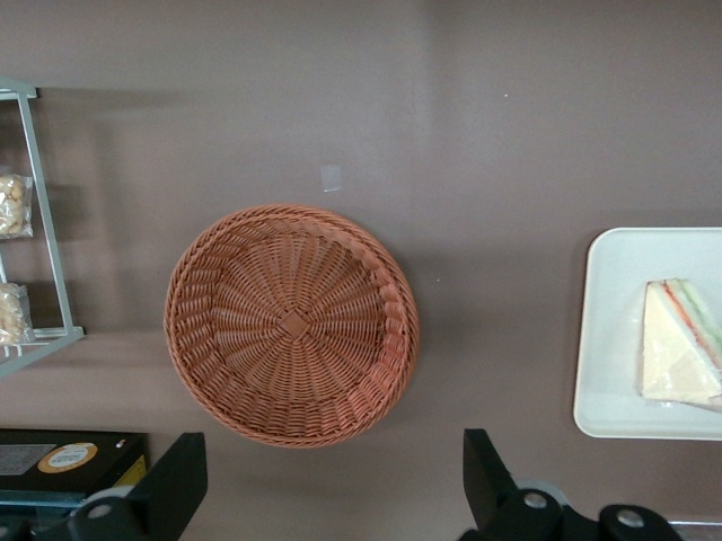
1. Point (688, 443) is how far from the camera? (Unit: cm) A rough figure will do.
55 cm.
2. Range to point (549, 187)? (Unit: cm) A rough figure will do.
50 cm.
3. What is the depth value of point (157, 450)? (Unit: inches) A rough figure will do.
24 in.
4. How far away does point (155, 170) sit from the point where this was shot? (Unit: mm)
532 mm.
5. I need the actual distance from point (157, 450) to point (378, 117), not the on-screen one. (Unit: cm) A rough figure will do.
54 cm.
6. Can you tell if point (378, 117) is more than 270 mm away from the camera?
Yep.
